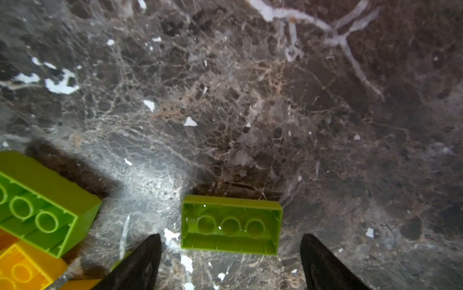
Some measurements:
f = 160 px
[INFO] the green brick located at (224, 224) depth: 106 mm
